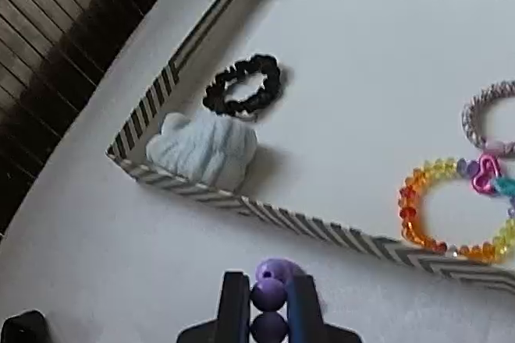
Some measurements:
Going by the photo, to move the striped tray seen at (171, 91) to where the black scrunchie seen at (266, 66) is, would you go right or left? Answer: Right.
Would the black scrunchie be too wide to fit between fingers spread 50 mm apart? Write 1 for yes and 0 for no. Answer: 1
